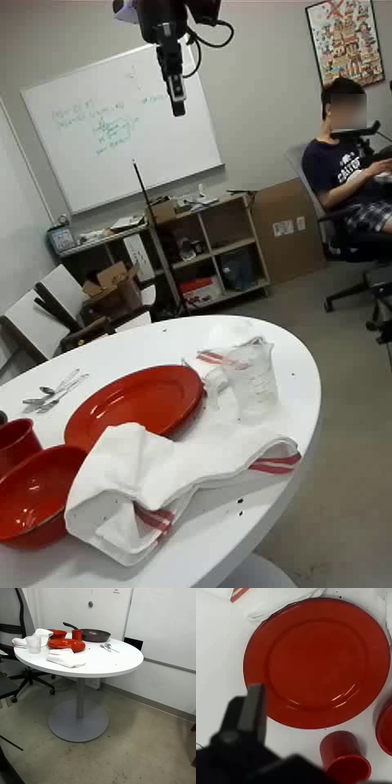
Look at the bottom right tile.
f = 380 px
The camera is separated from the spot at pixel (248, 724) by thirteen centimetres.
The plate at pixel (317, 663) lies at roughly sixty-seven centimetres from the camera.
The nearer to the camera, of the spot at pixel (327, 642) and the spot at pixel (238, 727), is the spot at pixel (238, 727).
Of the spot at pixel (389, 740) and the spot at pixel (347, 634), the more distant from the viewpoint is the spot at pixel (389, 740).
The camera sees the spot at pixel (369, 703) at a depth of seventy-two centimetres.
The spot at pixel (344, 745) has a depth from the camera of seventy-four centimetres.
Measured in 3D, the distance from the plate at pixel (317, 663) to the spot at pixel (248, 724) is fifty-five centimetres.
